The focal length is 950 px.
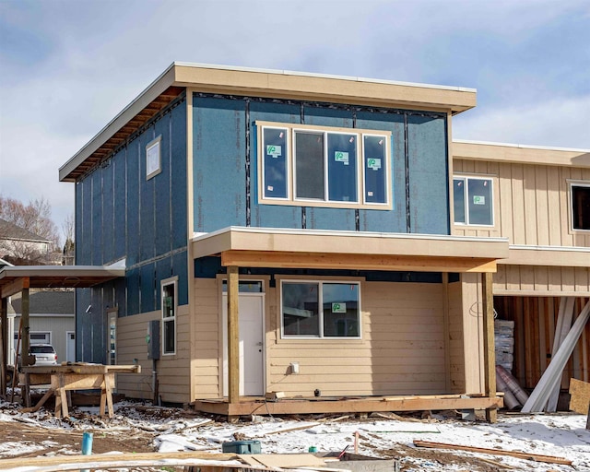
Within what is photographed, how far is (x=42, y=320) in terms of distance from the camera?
48250mm

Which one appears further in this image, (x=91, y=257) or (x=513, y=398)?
(x=91, y=257)

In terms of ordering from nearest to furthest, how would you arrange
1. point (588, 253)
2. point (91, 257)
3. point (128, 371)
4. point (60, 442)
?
point (60, 442) < point (128, 371) < point (588, 253) < point (91, 257)

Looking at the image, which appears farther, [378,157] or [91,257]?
[91,257]

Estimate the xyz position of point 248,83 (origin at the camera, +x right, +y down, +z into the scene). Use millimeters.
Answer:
(-915, -2997, 18750)

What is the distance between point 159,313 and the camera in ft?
66.5

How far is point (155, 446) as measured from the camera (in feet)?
46.1

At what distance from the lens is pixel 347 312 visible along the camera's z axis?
1959 centimetres

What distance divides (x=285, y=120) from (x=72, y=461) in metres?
11.8

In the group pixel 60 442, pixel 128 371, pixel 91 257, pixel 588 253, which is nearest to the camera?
pixel 60 442

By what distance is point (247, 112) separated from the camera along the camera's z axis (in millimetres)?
19031

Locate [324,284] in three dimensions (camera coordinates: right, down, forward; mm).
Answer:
(592, 986, 19453)

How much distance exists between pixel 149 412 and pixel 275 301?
10.7ft

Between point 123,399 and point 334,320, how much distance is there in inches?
223

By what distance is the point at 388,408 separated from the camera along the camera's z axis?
58.1ft

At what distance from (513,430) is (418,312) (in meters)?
3.70

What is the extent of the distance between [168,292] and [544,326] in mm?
9509

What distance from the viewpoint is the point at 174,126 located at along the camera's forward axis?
19.6 metres

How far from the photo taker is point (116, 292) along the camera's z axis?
23922 mm

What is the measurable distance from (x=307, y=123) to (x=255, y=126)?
1.11 meters

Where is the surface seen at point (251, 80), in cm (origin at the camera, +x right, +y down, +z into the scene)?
(-86, -306, 1878)

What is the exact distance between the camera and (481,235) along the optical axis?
22672 millimetres
